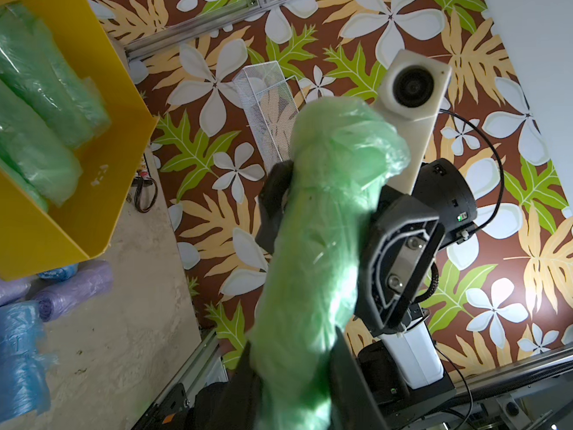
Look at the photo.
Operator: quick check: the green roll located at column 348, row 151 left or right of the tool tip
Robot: right
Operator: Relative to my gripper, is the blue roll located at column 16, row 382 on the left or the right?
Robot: left
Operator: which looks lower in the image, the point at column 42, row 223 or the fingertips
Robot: the fingertips
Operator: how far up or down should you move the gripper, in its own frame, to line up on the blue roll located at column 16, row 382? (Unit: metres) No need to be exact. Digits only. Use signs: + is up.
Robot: -0.20
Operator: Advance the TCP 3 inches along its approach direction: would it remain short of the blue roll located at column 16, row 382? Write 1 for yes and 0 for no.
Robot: 1
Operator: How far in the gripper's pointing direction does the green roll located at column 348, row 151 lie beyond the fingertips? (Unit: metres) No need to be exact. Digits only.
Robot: 0.03
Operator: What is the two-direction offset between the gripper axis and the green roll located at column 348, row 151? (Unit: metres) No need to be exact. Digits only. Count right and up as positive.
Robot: [0.02, 0.05]
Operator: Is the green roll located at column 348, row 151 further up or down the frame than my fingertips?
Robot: up
